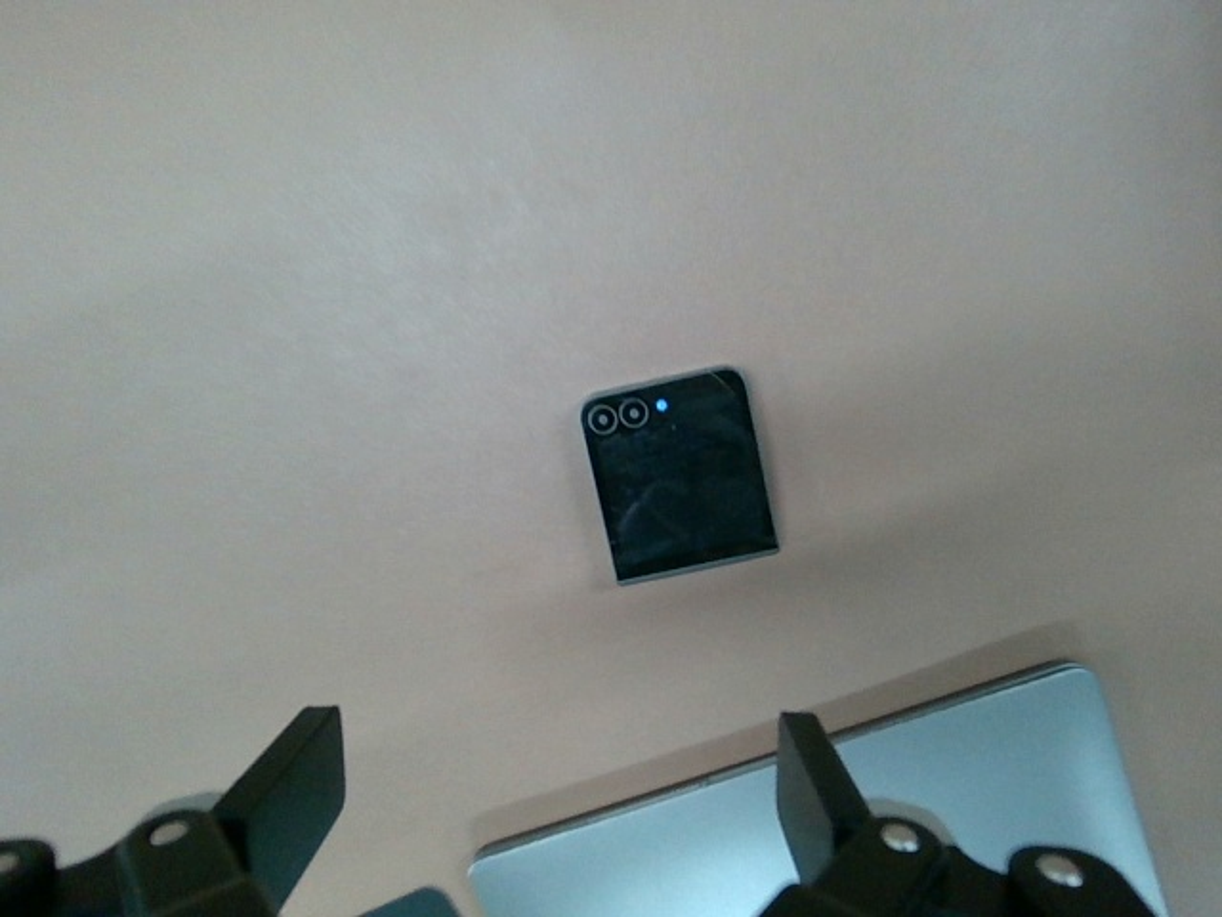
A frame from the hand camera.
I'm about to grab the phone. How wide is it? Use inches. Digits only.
2.7
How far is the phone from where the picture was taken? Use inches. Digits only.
12.3
